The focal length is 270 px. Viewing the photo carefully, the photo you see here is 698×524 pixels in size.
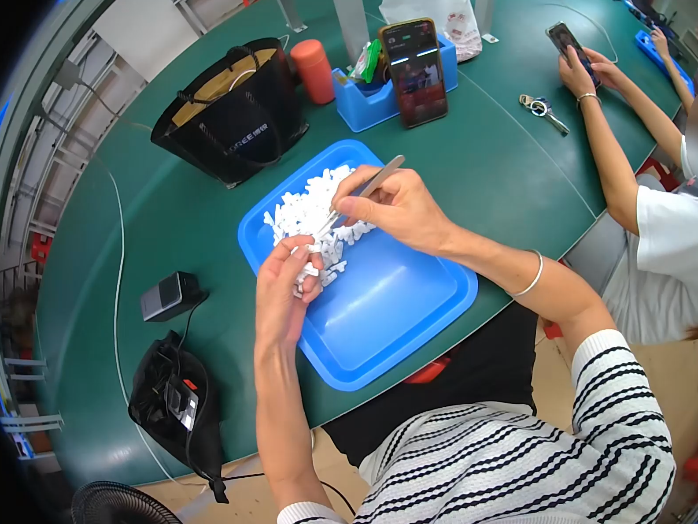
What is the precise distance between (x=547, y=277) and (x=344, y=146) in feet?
1.03

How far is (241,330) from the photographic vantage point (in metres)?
0.41

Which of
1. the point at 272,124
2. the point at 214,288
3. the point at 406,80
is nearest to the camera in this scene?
the point at 406,80

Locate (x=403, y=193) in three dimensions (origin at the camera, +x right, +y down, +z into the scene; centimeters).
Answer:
(4.9, -6.2, 23.7)

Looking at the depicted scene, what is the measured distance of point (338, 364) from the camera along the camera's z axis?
32.7cm

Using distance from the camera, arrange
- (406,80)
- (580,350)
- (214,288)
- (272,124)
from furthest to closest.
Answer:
(214,288) → (272,124) → (406,80) → (580,350)

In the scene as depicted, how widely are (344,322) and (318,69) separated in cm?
36.9

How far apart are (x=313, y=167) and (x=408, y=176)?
6.91 inches

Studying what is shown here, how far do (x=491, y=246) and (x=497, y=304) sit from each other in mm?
99

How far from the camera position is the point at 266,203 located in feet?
1.21

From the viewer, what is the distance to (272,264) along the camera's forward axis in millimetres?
300

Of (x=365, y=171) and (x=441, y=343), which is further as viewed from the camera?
(x=441, y=343)

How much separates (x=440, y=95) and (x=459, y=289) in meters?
0.28

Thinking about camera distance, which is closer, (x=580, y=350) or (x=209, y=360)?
(x=580, y=350)

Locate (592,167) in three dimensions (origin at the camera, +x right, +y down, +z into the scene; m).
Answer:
(0.397, -0.161, 0.290)

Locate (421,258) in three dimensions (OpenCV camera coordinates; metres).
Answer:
(0.092, -0.004, 0.338)

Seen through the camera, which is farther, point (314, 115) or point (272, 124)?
point (314, 115)

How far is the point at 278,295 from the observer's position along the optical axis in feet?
0.92

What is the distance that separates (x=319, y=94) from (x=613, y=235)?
65.2 cm

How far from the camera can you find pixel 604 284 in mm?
410

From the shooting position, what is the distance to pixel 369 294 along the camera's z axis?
34.2 centimetres

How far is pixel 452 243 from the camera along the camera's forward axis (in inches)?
9.76

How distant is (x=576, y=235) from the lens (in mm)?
288
